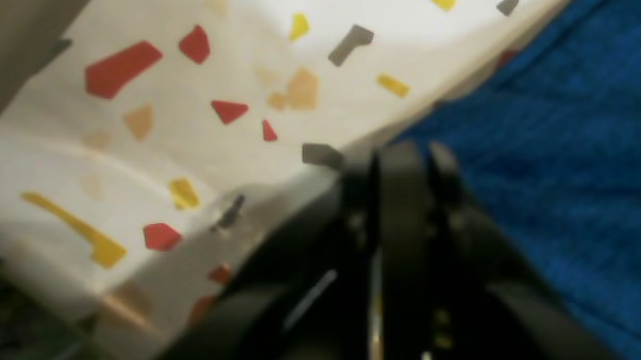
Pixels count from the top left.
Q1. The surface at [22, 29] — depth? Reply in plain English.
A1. It's roughly 185 millimetres from the lens.

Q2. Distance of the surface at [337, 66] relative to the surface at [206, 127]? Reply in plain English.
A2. My estimate is 42 millimetres.

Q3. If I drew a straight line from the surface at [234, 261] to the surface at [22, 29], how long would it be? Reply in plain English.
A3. Somewhere around 94 millimetres.

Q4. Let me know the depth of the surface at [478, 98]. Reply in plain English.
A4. I'd estimate 169 millimetres.

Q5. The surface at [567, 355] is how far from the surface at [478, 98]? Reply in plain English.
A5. Approximately 116 millimetres.

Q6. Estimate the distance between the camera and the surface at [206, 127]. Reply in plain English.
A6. I'd say 172 millimetres.

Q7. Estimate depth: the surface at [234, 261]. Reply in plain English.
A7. The surface at [234, 261] sits about 166 millimetres away.

